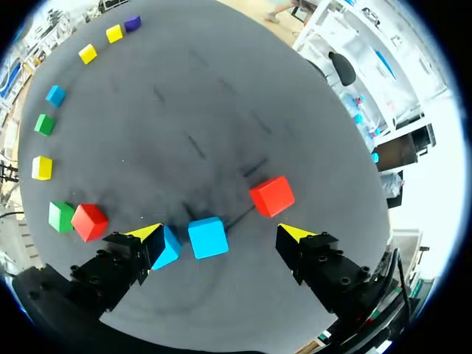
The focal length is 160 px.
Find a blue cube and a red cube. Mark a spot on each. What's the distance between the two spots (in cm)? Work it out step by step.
Blue cube: pixel (207, 234), depth ~ 12.0 cm
Red cube: pixel (273, 195), depth ~ 13.6 cm
Offset across the image ~ 6.5 cm
Depth offset = 13.6 - 12.0 = 1.6 cm
Total distance = sqrt(offset across the image**2 + depth offset**2) = sqrt(6.5**2 + 1.6**2) = 6.7 cm
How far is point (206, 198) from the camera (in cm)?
15.6
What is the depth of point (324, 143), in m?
0.194
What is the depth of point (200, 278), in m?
0.139
